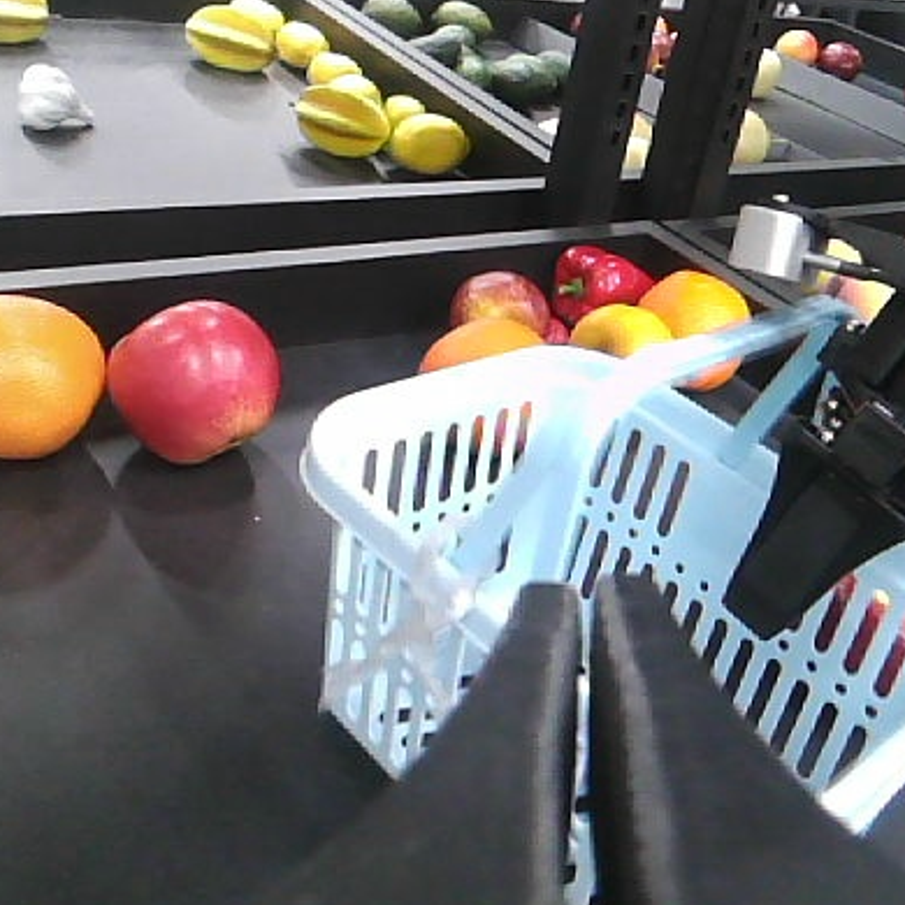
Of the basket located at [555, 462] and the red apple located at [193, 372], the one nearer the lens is the basket.
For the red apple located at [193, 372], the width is 3.7 inches.
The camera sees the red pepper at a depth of 37.0 inches.
